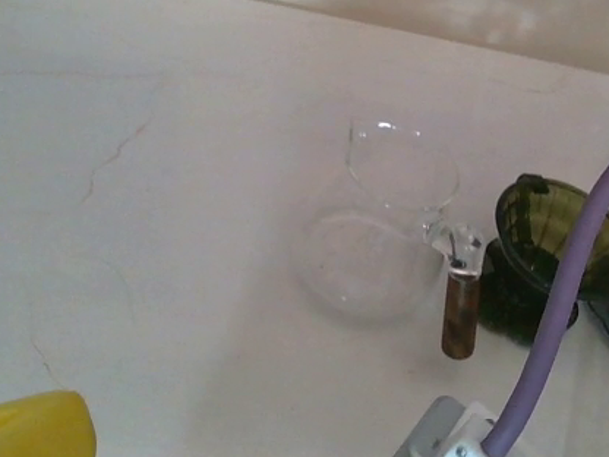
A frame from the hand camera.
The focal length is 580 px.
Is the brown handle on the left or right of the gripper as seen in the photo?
Right.
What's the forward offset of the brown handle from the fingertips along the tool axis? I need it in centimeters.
About 22.7cm.
